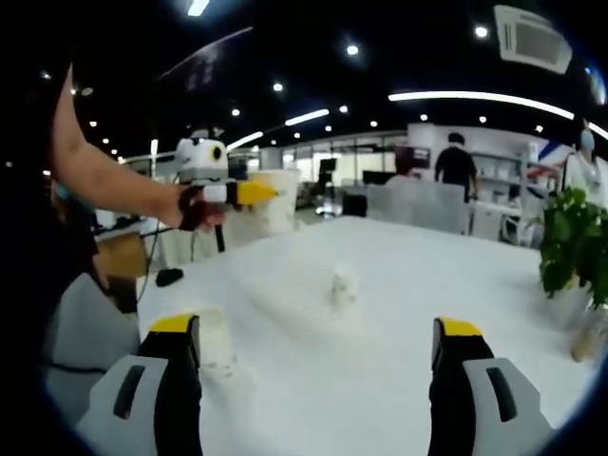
### Distance of the small upturned cup at (344, 285) from the lens (meters)?
about 0.36 meters

### What's the camera's distance to pixel (337, 151) (meters)?
about 5.65 meters

### Is pixel (264, 277) nearer the camera than pixel (424, 132) is? True or false?
true

### Which would the camera see as farther away: pixel (157, 146) or pixel (410, 80)?
pixel (157, 146)

### Estimate depth: pixel (447, 133). Use meters.
about 3.65 meters

### In this picture, how far from the camera is pixel (462, 144) (meters)?
about 1.78 meters

